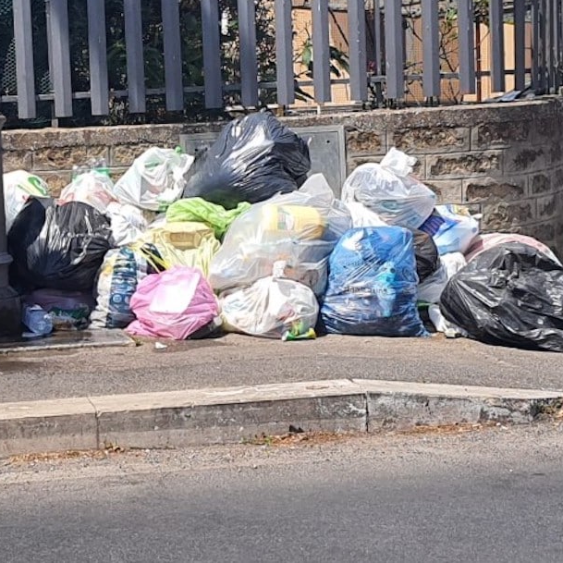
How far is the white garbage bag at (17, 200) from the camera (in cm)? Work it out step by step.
Edges: (7, 172), (6, 232)
Actual size ≈ 36.5 cm
Size in pixels = √((7 - 6)² + (232 - 172)²) = 60 px
Focal length ≈ 1350 px
Depth = focal length × actual size / size in pixels = 1350 × 36.5 / 60 = 821.2 cm
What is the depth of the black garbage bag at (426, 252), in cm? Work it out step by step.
Edges: (417, 229), (423, 281)
Actual size ≈ 30.2 cm
Size in pixels = √((423 - 417)² + (281 - 229)²) = 52 px
Depth = focal length × actual size / size in pixels = 1350 × 30.2 / 52 = 784.0 cm
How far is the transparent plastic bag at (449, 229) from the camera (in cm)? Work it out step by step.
Edges: (468, 210), (437, 250)
Actual size ≈ 30.8 cm
Size in pixels = √((468 - 437)² + (250 - 210)²) = 51 px
Depth = focal length × actual size / size in pixels = 1350 × 30.8 / 51 = 815.3 cm
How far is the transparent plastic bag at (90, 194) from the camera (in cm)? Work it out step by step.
Edges: (58, 197), (115, 197)
Actual size ≈ 34.9 cm
Size in pixels = 115 - 58 = 57 px
Depth = focal length × actual size / size in pixels = 1350 × 34.9 / 57 = 826.6 cm
